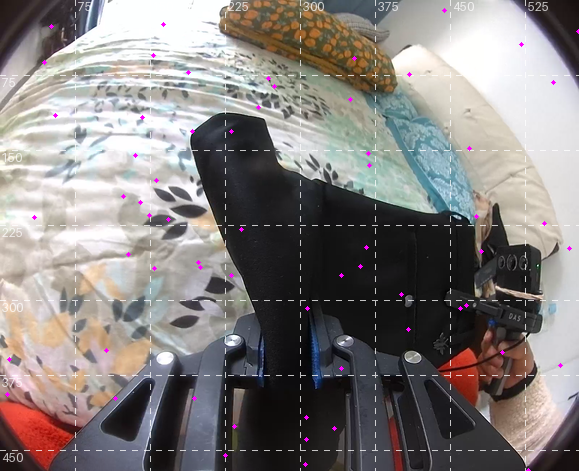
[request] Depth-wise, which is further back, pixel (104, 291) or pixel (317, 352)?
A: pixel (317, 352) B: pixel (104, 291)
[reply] B
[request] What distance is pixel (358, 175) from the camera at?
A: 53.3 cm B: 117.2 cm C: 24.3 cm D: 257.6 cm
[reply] A
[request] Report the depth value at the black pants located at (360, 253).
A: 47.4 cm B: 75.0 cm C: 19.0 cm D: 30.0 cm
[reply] C
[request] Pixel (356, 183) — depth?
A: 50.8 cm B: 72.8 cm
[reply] A
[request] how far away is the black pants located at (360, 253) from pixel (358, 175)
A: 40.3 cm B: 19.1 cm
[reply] A
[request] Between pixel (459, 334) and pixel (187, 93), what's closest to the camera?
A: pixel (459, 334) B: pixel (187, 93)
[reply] A
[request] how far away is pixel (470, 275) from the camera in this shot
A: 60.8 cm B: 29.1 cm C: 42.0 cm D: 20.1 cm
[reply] D
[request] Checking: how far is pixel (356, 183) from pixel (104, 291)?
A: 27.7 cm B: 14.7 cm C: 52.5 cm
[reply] C
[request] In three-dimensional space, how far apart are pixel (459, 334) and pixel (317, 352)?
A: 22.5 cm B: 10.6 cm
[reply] A
